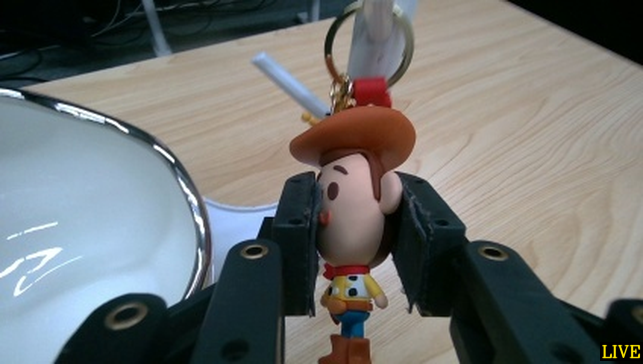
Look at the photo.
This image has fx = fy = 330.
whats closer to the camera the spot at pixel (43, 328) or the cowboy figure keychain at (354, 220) It's the cowboy figure keychain at (354, 220).
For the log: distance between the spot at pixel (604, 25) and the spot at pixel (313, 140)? Somewhere around 661 mm.
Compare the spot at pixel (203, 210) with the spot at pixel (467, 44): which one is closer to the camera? Going with the spot at pixel (203, 210).
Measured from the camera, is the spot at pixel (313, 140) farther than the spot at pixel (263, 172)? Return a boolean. False
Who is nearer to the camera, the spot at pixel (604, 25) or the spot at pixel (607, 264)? The closer one is the spot at pixel (607, 264).
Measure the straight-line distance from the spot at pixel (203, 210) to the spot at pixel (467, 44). It comes to 385 mm.
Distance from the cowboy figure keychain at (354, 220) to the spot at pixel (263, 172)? Roughly 165 mm in a straight line.
